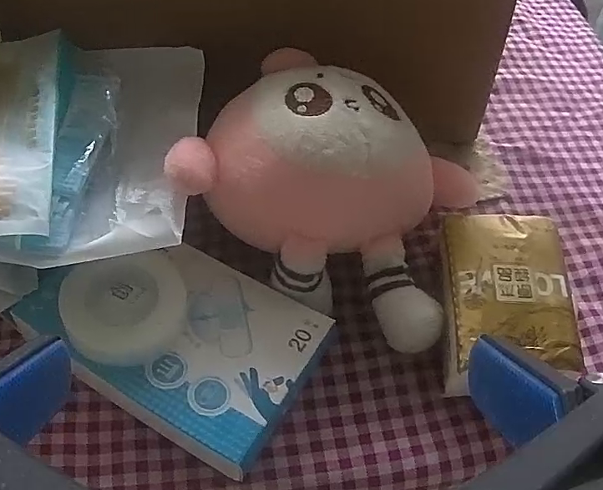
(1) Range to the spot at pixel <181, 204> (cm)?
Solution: Its depth is about 21.6 cm.
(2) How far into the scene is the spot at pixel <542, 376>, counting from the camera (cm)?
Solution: 9.9 cm or so.
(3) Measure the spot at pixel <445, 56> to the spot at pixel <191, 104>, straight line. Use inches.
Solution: Just about 4.7 in.
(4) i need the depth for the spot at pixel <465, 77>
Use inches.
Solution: Maybe 11.2 in.
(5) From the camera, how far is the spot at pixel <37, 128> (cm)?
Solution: I'd say 20.9 cm.
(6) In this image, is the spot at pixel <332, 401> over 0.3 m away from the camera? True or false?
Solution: False
